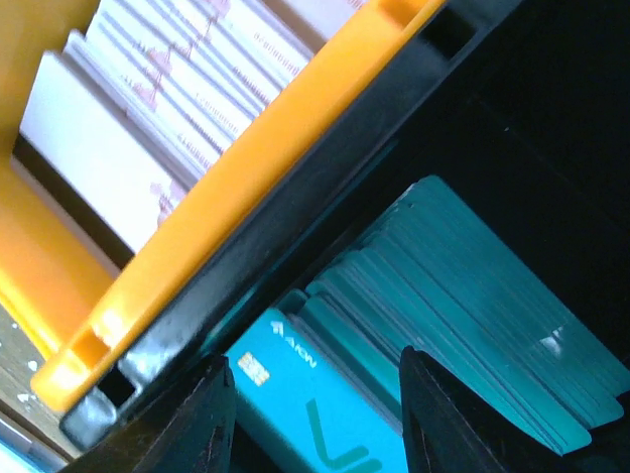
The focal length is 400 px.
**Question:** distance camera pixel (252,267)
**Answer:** ~7.3 cm.

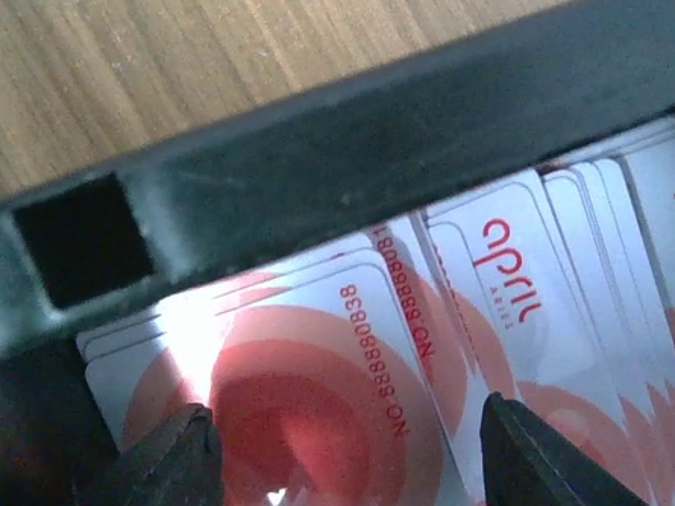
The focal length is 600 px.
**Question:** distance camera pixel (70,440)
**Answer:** ~9.2 cm.

